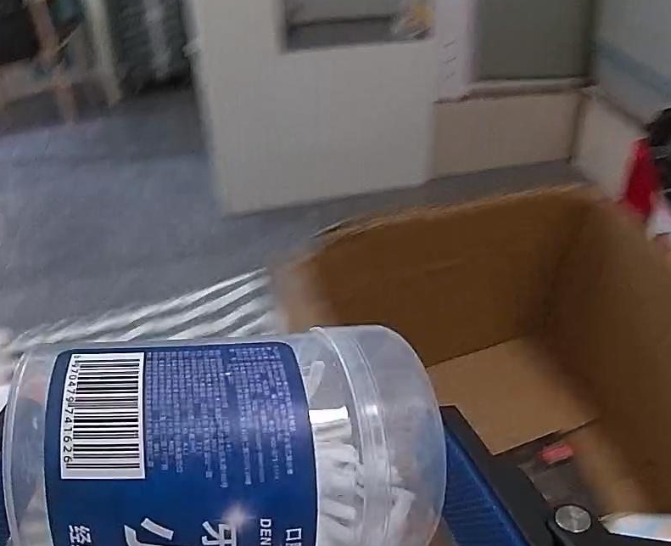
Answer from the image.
[INFO] 3D dist pixel (x=560, y=468) to pixel (x=641, y=149) (inches): 43.5
[INFO] pixel (x=293, y=295) vs pixel (x=168, y=194) farther: pixel (x=168, y=194)
[INFO] sensor-to-pixel (x=87, y=536) distance (inches): 2.9
[INFO] further back: pixel (x=466, y=487) or pixel (x=641, y=149): pixel (x=641, y=149)
